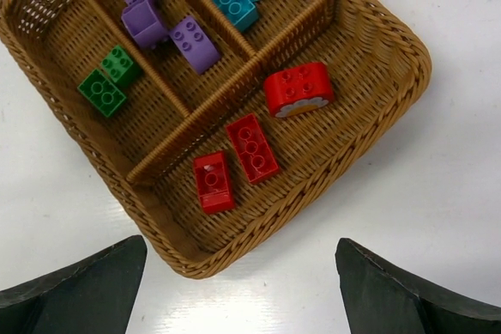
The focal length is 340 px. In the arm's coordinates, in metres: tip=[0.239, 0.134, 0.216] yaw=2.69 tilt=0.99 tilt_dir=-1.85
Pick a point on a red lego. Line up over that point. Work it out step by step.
Red lego: pixel (300, 89)
Spot straight below the gripper: (298, 240)
Offset right in the image ≈ 0.010 m
Offset up in the image ≈ 0.137 m
Image right, in the arm's axes = (cos(yaw), sin(yaw)) = (cos(2.69), sin(2.69)) = (-0.900, 0.436)
Image up, in the arm's axes = (-sin(yaw), cos(yaw)) = (-0.436, -0.900)
Move = offset right × image right + offset up × image up = 0.010 × (-0.900, 0.436) + 0.137 × (-0.436, -0.900) = (-0.069, -0.119) m
New position = tip + move = (0.239, 0.134) + (-0.069, -0.119) = (0.170, 0.015) m
Length of the move = √((-0.069)² + (-0.119)²) = 0.138 m
Already lined up (within 0.02 m)? 0.138 ≥ 0.02, so no
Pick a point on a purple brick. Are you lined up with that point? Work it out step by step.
Purple brick: pixel (191, 40)
Spot straight below the gripper: (298, 240)
Offset right in the image ≈ -0.106 m
Offset up in the image ≈ 0.210 m
Image right, in the arm's axes = (cos(yaw), sin(yaw)) = (cos(2.69), sin(2.69)) = (-0.900, 0.436)
Image up, in the arm's axes = (-sin(yaw), cos(yaw)) = (-0.436, -0.900)
Move = offset right × image right + offset up × image up = -0.106 × (-0.900, 0.436) + 0.210 × (-0.436, -0.900) = (0.004, -0.235) m
New position = tip + move = (0.239, 0.134) + (0.004, -0.235) = (0.243, -0.101) m
Length of the move = √(0.004² + (-0.235)²) = 0.235 m
Lined up (within 0.02 m)? 0.235 ≥ 0.02, so no
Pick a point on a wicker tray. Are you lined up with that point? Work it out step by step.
Wicker tray: pixel (32, 29)
Spot straight below the gripper: (298, 240)
Offset right in the image ≈ -0.307 m
Offset up in the image ≈ 0.247 m
Image right, in the arm's axes = (cos(yaw), sin(yaw)) = (cos(2.69), sin(2.69)) = (-0.900, 0.436)
Image up, in the arm's axes = (-sin(yaw), cos(yaw)) = (-0.436, -0.900)
Move = offset right × image right + offset up × image up = -0.307 × (-0.900, 0.436) + 0.247 × (-0.436, -0.900) = (0.169, -0.356) m
New position = tip + move = (0.239, 0.134) + (0.169, -0.356) = (0.408, -0.222) m
Length of the move = √(0.169² + (-0.356)²) = 0.394 m
Lined up (within 0.02 m)? 0.394 ≥ 0.02, so no
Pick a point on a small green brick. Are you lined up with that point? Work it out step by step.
Small green brick: pixel (104, 94)
Spot straight below the gripper: (298, 240)
Offset right in the image ≈ -0.209 m
Offset up in the image ≈ 0.160 m
Image right, in the arm's axes = (cos(yaw), sin(yaw)) = (cos(2.69), sin(2.69)) = (-0.900, 0.436)
Image up, in the arm's axes = (-sin(yaw), cos(yaw)) = (-0.436, -0.900)
Move = offset right × image right + offset up × image up = -0.209 × (-0.900, 0.436) + 0.160 × (-0.436, -0.900) = (0.118, -0.235) m
New position = tip + move = (0.239, 0.134) + (0.118, -0.235) = (0.357, -0.101) m
Length of the move = √(0.118² + (-0.235)²) = 0.263 m
Lined up (within 0.02 m)? 0.263 ≥ 0.02, so no
